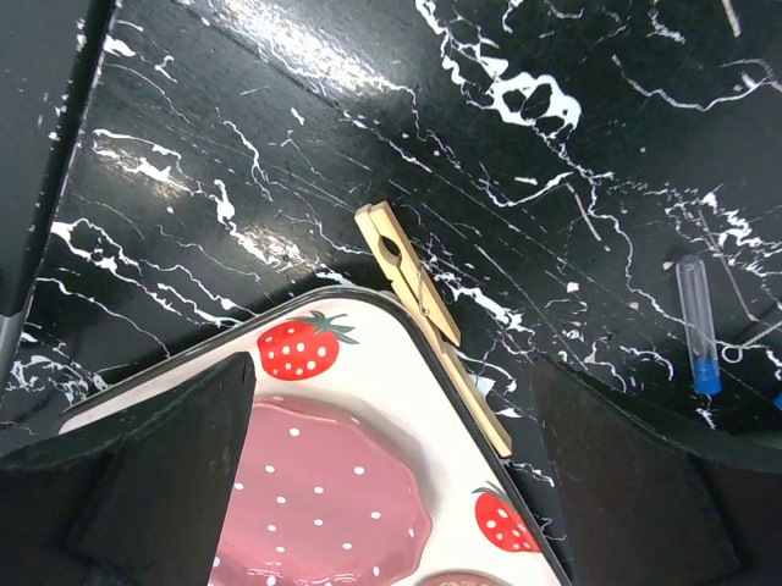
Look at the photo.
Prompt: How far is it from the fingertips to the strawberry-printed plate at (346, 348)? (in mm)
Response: 133 mm.

